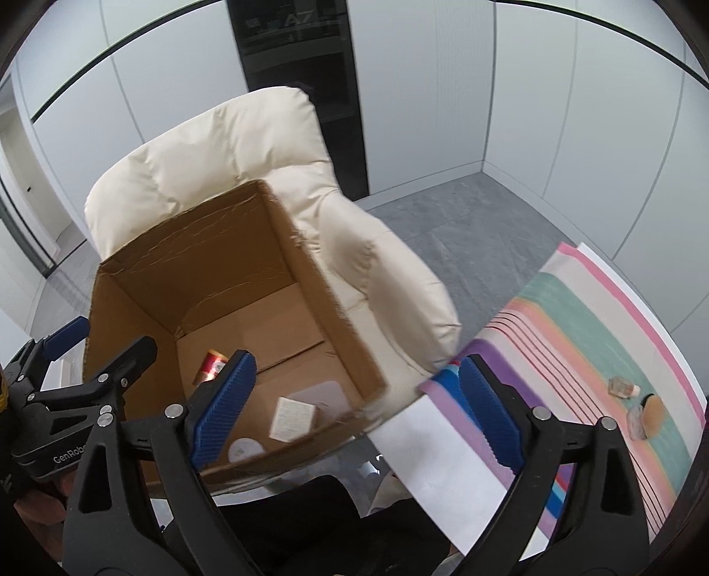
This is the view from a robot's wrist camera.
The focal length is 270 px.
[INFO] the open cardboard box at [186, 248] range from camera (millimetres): 326
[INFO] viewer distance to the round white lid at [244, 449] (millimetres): 287
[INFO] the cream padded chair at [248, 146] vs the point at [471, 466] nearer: point at [471, 466]
